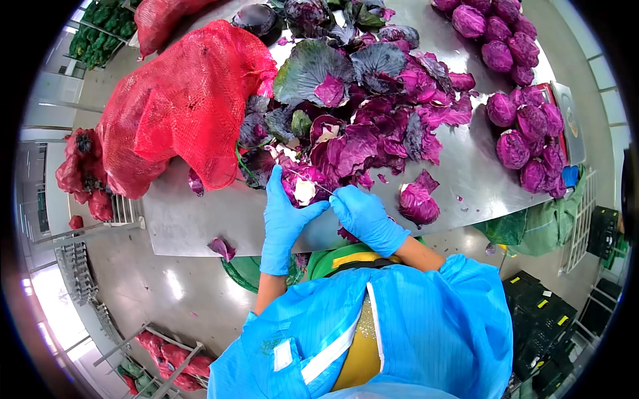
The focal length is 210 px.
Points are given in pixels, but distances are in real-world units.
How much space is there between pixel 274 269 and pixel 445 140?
0.465 meters

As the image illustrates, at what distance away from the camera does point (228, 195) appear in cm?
48.8

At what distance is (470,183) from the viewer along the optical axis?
1.397 feet

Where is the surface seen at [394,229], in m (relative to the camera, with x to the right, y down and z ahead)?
(0.120, 0.059, 0.339)

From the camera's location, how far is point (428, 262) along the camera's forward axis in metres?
0.316

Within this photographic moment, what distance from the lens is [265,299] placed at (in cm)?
33.2

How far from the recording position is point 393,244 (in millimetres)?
326

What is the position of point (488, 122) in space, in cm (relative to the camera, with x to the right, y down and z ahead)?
(44.2, -19.7, 39.5)

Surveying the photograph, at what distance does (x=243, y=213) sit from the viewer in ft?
1.601

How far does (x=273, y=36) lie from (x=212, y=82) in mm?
275

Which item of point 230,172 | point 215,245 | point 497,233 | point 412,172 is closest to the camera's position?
point 230,172

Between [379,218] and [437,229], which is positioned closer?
[379,218]

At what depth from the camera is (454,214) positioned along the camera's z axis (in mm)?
434

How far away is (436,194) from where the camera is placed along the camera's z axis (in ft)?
1.436

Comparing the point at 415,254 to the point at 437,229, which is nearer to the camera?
the point at 415,254

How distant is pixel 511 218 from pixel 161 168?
1.452m

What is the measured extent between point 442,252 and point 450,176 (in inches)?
40.67

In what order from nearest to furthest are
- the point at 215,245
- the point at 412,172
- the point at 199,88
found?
1. the point at 199,88
2. the point at 412,172
3. the point at 215,245

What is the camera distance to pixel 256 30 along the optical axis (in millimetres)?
380

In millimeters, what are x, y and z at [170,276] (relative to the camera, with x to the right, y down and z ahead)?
(-1484, 782, 1433)

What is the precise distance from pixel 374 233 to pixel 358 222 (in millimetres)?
35

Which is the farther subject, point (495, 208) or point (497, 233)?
point (497, 233)

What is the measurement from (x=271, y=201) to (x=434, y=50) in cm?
57.4
